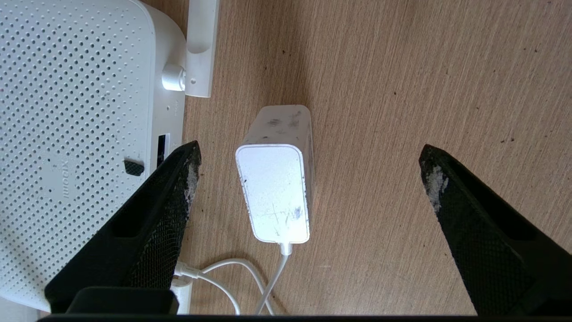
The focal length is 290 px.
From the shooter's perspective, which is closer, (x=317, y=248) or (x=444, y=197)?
(x=444, y=197)

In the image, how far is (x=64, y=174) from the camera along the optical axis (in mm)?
191

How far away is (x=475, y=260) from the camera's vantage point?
82 mm

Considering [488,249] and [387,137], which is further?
[387,137]

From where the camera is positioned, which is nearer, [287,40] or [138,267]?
[138,267]

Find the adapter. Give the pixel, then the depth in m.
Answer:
[275, 187], 0.122 m

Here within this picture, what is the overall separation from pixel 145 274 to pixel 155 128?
0.113m

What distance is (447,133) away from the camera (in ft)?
0.581

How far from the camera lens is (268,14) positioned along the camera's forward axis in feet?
0.599

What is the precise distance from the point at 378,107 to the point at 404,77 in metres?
0.023

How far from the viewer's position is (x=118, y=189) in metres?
0.179

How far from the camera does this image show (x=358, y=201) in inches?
7.72

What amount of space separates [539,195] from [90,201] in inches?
11.00

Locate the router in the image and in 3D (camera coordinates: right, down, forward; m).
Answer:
(75, 112), at (-0.129, -0.033, 0.176)

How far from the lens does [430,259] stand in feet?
0.629

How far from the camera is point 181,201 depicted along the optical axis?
0.095 meters

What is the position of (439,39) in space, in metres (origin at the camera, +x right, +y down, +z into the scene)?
(0.088, -0.074, 0.168)

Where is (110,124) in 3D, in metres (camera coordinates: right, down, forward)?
(-0.104, -0.025, 0.170)

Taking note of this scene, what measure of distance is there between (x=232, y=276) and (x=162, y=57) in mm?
163
